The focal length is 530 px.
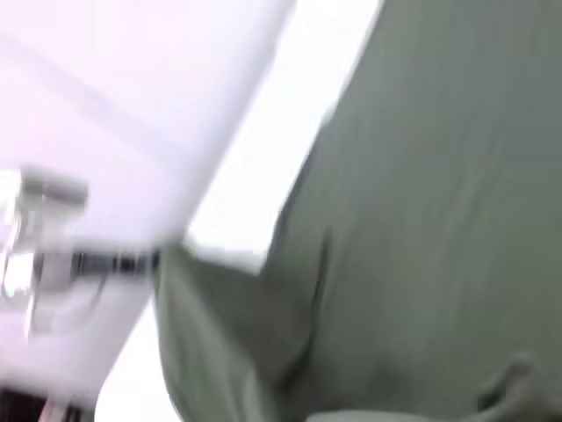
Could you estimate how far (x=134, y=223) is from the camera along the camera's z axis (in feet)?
2.910

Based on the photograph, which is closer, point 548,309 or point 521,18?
point 548,309

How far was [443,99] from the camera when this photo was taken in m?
0.520

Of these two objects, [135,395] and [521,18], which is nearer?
[521,18]

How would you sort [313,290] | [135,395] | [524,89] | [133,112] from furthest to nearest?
[133,112], [135,395], [313,290], [524,89]

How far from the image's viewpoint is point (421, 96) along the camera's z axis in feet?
1.801

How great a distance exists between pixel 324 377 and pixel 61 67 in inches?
24.08

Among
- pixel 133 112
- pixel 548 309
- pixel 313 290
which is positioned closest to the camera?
pixel 548 309

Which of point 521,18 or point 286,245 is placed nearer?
point 521,18

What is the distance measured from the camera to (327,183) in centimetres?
61.5

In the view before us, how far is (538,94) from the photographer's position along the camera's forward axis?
1.403ft

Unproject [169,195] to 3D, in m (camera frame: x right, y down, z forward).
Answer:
(-0.199, -0.030, 0.910)

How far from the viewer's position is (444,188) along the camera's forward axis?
0.462 m

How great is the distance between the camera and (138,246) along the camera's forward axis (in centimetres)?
89.2

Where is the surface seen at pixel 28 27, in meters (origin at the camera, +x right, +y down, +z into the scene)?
(-0.369, -0.266, 0.768)

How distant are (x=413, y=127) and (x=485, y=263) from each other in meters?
0.190

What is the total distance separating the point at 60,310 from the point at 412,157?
0.620 m

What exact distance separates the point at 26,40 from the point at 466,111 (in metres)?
0.626

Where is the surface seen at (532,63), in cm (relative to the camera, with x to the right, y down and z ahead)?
(20.6, -12.5, 44.9)

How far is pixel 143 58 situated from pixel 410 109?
1.598 feet

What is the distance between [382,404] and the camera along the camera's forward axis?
0.406 meters

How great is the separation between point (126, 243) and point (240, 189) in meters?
0.225

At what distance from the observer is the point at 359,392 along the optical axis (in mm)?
429
